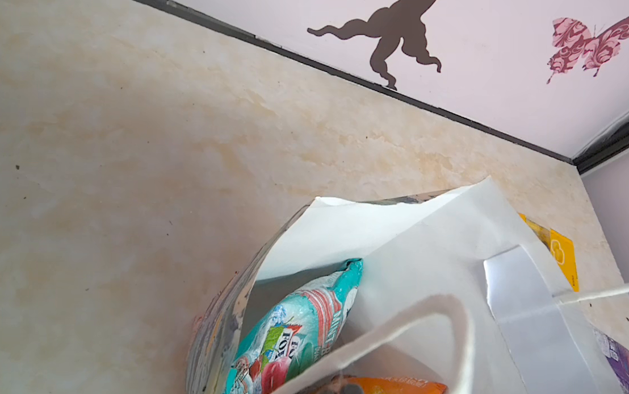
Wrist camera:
please estimate depth for the spot at pixel (582, 88)
a) 36.0 cm b) 146.9 cm c) 72.8 cm d) 17.8 cm
-> c
Say the depth of the spot at pixel (120, 219).
a) 37.6 cm b) 57.3 cm
-> a
depth of the spot at pixel (586, 239)
a) 72.8 cm b) 36.9 cm
-> a
If I'm looking through this camera, how far away is the spot at pixel (591, 218)?
a) 128.4 cm b) 77.5 cm
-> b
Given the spot at pixel (280, 102) and the spot at pixel (546, 332), return the one closer to the camera.
a) the spot at pixel (546, 332) b) the spot at pixel (280, 102)
-> a
